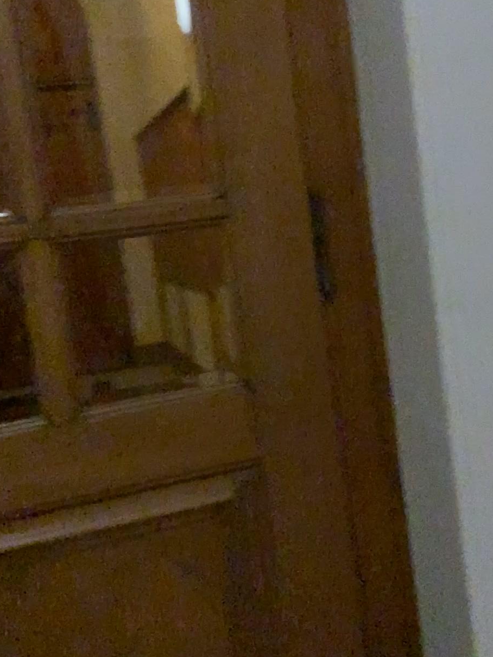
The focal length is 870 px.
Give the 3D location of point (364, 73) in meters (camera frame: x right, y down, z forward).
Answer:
(0.22, -0.48, 1.60)

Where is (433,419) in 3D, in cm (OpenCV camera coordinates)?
(34, 17, 160)

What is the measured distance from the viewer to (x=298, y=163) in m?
1.72

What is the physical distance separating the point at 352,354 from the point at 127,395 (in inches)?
18.0

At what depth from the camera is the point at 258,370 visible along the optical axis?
1.73 m

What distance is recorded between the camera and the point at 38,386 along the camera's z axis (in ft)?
5.32

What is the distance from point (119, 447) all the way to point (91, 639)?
0.37 m

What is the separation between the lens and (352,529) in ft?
5.99

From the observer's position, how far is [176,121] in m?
1.66

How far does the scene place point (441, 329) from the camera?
1.55 metres

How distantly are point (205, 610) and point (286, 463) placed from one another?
324 millimetres

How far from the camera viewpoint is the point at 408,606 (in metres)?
1.81

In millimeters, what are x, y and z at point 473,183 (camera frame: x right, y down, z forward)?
(408, -260, 1535)

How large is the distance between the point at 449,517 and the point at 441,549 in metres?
0.09

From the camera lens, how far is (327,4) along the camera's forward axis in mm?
1672

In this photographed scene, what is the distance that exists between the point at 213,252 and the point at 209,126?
24 cm

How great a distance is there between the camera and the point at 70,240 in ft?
5.32

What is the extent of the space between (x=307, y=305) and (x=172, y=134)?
0.43 metres
